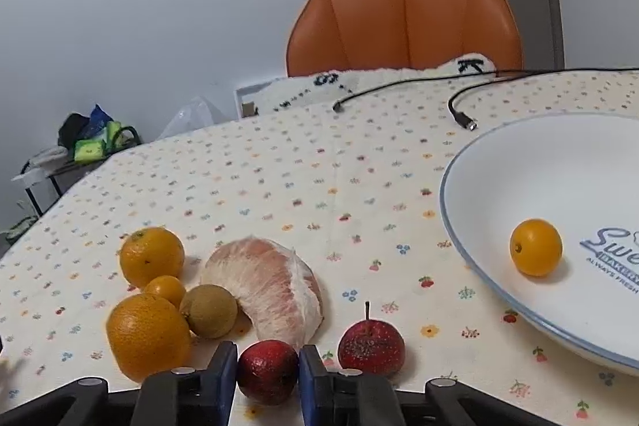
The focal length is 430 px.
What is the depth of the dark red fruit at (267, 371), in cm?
13.9
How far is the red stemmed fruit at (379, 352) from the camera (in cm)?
16.7
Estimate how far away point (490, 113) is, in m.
0.34
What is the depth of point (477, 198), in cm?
19.5
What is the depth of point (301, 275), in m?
0.20
